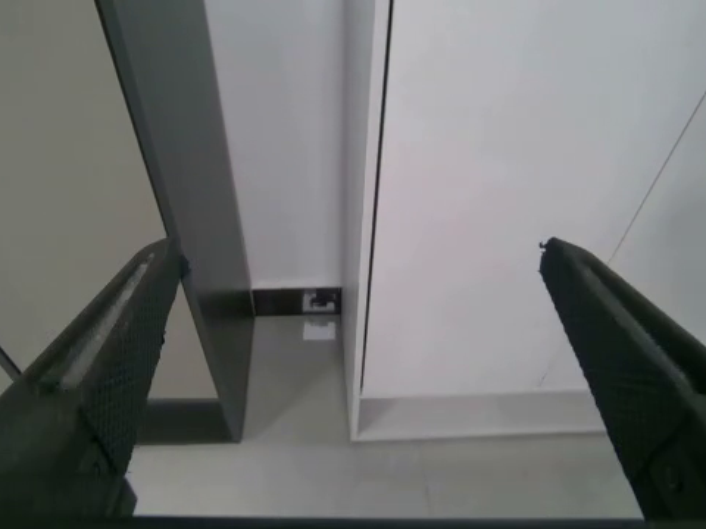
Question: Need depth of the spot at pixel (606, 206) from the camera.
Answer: 14 inches

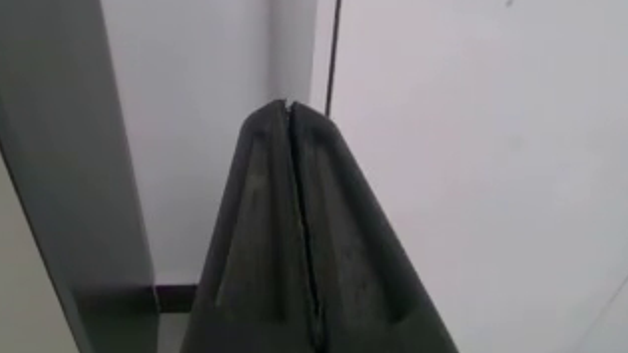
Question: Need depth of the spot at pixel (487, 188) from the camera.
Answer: 13 inches

